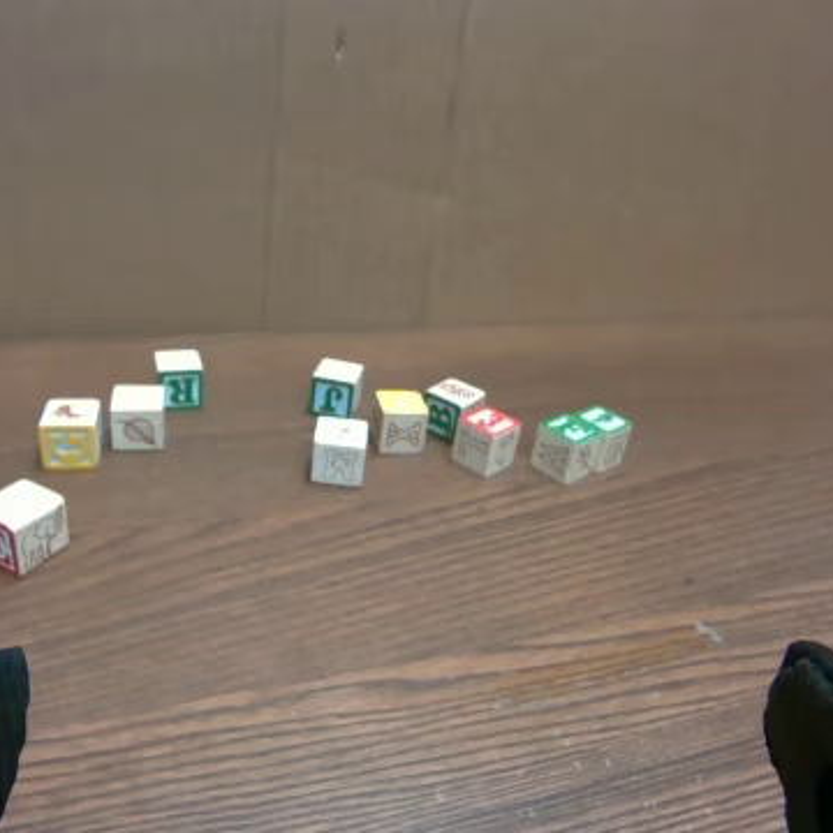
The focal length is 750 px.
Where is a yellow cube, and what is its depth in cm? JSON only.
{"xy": [70, 424], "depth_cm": 41.6}
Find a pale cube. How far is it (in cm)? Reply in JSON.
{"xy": [19, 519], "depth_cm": 34.0}
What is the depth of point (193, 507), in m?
0.410
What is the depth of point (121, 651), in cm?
31.7
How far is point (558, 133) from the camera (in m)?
0.643
